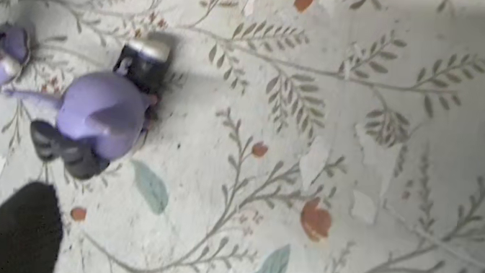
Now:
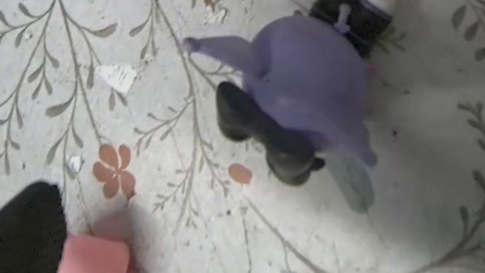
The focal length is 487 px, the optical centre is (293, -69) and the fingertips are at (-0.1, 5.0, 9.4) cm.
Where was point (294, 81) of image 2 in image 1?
[79, 104]
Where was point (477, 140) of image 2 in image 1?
[229, 134]
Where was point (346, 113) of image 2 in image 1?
[118, 120]
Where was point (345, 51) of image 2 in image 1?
[125, 85]
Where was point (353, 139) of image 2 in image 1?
[123, 137]
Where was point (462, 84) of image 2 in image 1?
[217, 99]
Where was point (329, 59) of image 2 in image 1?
[108, 88]
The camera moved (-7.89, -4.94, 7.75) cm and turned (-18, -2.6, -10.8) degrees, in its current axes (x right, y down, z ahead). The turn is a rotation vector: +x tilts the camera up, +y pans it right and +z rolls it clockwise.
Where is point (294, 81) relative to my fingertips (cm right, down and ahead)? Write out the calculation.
Same point in image 1: (79, 104)
Lens distortion: small
Without the rotation = (79, 104) rotated by (18, 2.6, 10.8) degrees = (101, -94)
Parallax in x = 101 - 294 = -193 px
Pixels from centre = 101 - 293 = -192 px
Depth = (focal length * move right - pixels from centre * move ahead) / parallax = (487 * (-7.89) - (-192) * 7.75) / (-193) = (-3842.43 - (-1488)) / (-193) = -2354.43 / (-193) = 12.2 cm
Right of the camera ~ 0.0 cm
Down from the camera ~ 3.5 cm
From the fingertips = (right, down, depth) - fingertips = (0.0, 3.5, 12.2) - (-0.1, 5.0, 9.4) = (0.1, -1.5, 2.8) cm
If I closed now, would that point be between the fingertips? no
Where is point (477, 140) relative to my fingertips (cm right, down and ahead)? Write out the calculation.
Same point in image 1: (229, 134)
Lens distortion: small
Without the rotation = (229, 134) rotated by (18, 2.6, 10.8) degrees = (235, -41)
Parallax in x = 235 - 477 = -242 px
Pixels from centre = 235 - 293 = -58 px
Depth = (focal length * move right - pixels from centre * move ahead) / parallax = (487 * (-7.89) - (-58) * 7.75) / (-242) = (-3842.43 - (-449.5)) / (-242) = -3392.93 / (-242) = 14.0 cm
Right of the camera ~ 5.3 cm
Down from the camera ~ 5.6 cm
From the fingertips = (right, down, depth) - fingertips = (5.3, 5.6, 14.0) - (-0.1, 5.0, 9.4) = (5.4, 0.6, 4.6) cm
If I closed now, would that point be between the fingertips? no
